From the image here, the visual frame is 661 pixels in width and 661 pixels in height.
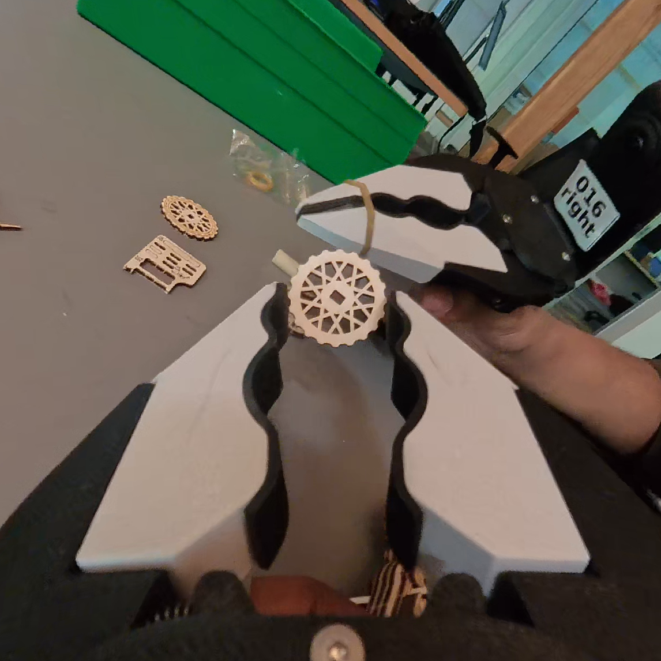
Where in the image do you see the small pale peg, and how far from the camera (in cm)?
[280,263], 29.8 cm

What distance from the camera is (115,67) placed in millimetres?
337

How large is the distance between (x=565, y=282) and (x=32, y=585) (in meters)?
0.244

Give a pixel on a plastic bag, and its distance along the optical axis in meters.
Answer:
[265,168], 0.367 meters

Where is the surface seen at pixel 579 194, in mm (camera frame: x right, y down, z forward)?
(135, -72, 246)

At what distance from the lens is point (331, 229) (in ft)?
0.624

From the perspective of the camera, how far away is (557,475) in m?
0.074

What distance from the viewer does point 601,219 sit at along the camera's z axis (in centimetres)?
23.5

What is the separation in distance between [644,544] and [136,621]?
0.068 meters

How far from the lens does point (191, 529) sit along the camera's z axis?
0.067 metres

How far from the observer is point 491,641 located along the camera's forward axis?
0.050 m

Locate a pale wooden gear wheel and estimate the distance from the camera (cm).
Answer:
(338, 294), 15.6 cm

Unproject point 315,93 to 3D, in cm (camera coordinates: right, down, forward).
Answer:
(-1.1, -20.1, 40.1)

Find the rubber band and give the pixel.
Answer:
(370, 216)

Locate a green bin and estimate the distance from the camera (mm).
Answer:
(235, 24), 361 mm

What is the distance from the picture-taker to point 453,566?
2.66 inches

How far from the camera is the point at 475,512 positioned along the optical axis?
6.8cm
